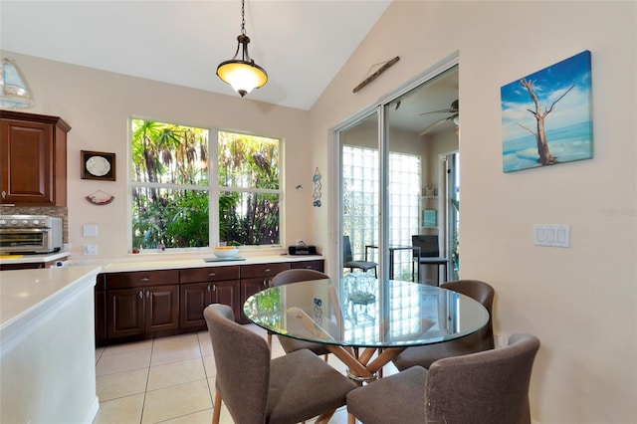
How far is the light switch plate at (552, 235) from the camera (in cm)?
161.9
